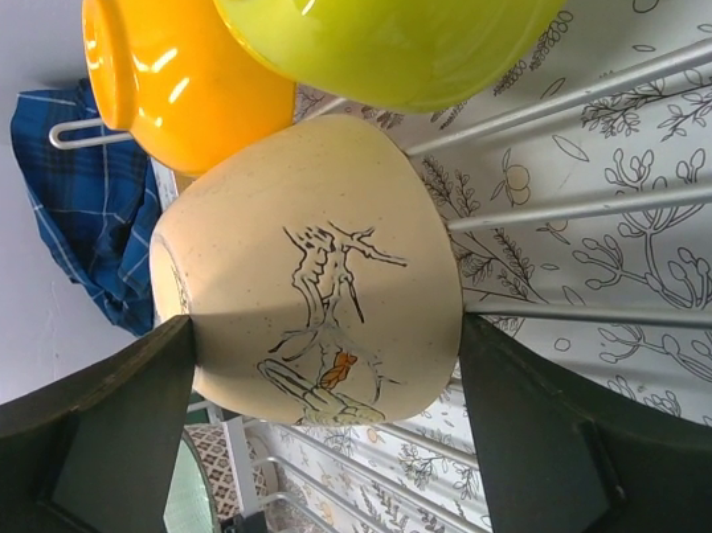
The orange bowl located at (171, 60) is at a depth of 180 millimeters.
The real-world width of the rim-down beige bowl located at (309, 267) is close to 72 millimeters.
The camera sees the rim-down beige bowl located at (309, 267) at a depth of 129 millimeters.
